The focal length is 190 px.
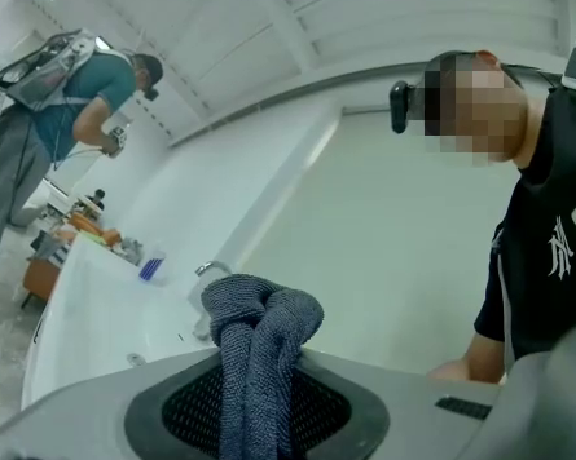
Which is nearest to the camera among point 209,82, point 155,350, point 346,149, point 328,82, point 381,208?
point 155,350

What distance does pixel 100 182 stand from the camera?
8.970ft

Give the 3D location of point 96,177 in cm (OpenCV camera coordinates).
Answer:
(-367.6, -117.0, 267.9)

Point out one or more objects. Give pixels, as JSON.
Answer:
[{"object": "cloth", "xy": [259, 345]}]

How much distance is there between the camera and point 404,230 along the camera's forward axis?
77.2 centimetres

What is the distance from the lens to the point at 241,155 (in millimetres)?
1475

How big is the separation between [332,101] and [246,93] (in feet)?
4.318

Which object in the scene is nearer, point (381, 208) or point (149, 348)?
point (149, 348)

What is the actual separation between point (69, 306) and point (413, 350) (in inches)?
35.39

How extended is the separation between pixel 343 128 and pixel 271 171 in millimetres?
742

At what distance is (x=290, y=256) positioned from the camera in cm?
90.5

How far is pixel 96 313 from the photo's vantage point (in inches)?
15.48

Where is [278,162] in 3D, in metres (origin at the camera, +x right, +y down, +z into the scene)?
(-0.044, -0.397, 1.127)

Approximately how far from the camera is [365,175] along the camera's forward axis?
1043 mm

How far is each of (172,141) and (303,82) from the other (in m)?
3.296

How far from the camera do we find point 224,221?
100.5 centimetres

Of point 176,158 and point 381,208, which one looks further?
point 176,158

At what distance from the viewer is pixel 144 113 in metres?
3.268
